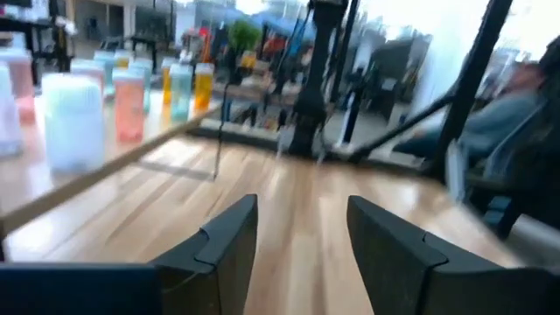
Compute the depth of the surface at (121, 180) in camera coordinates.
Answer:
480 millimetres
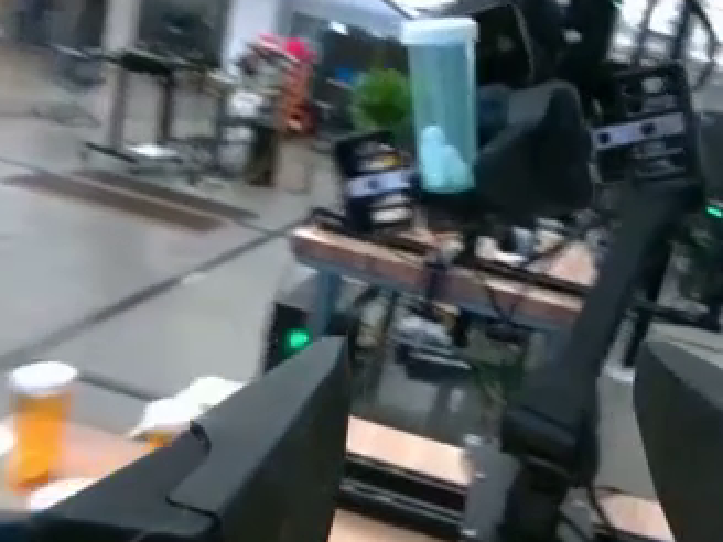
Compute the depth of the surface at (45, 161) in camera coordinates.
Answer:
5402 millimetres
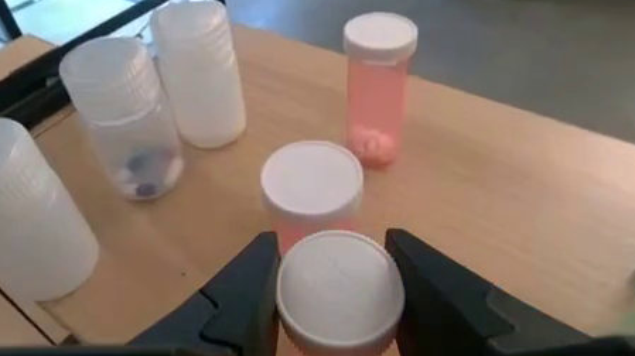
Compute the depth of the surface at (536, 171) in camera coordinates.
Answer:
206 millimetres
